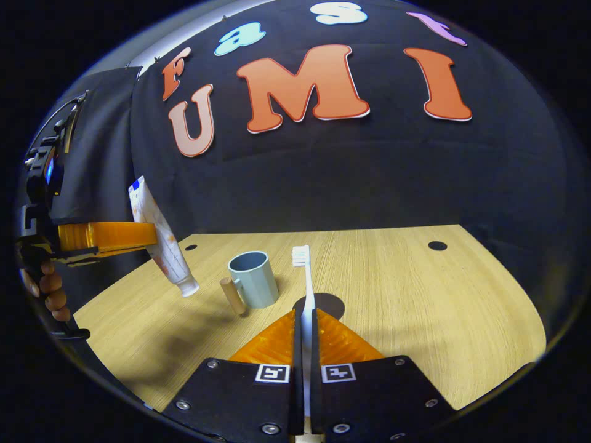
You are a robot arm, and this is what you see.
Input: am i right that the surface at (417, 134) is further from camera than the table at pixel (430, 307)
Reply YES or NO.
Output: YES
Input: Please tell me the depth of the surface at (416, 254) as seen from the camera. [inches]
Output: 15.1 inches
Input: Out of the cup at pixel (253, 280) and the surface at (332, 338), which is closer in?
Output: the surface at (332, 338)
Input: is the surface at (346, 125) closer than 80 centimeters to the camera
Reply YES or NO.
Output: YES
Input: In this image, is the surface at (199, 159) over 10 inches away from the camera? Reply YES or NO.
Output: YES
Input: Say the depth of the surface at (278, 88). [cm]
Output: 42.9 centimeters
